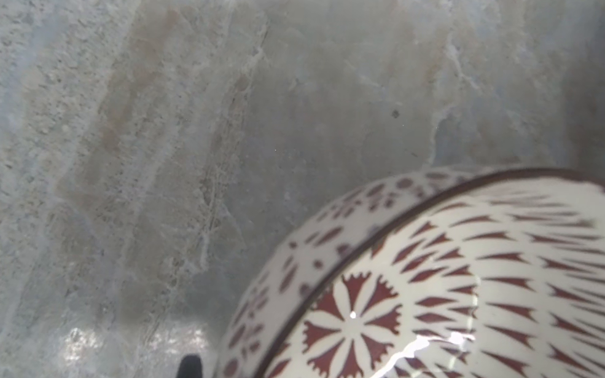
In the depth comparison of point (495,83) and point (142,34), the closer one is point (142,34).
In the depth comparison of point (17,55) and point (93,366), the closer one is point (17,55).
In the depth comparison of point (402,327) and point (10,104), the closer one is point (10,104).
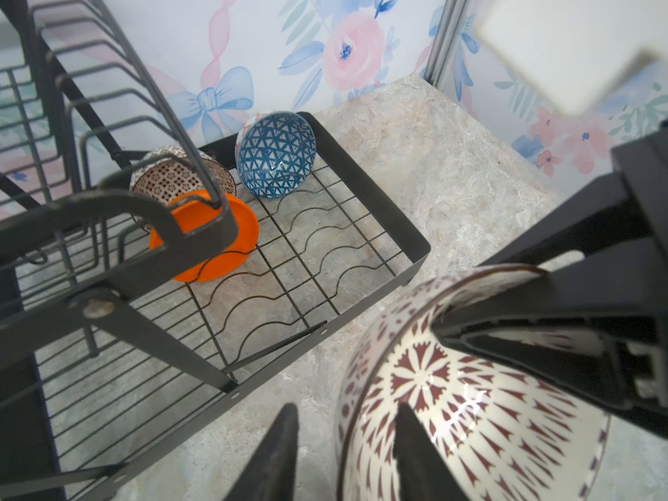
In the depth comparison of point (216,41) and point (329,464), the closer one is point (329,464).
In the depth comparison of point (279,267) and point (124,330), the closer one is point (124,330).
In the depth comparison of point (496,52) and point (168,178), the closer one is point (168,178).
